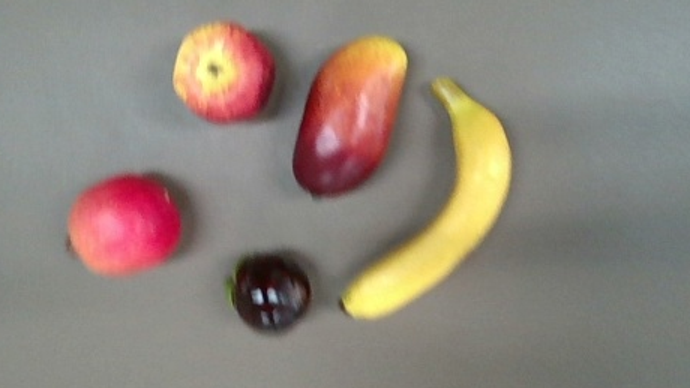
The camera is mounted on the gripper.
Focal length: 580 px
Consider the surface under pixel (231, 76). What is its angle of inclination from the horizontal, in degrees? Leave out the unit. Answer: 7
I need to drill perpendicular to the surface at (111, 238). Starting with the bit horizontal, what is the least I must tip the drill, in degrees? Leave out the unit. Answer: 76
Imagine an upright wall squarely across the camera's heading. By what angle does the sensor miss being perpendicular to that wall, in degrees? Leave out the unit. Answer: 7
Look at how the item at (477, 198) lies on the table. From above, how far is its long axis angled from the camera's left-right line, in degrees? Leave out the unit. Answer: 67
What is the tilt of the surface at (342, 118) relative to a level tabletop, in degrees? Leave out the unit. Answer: 4
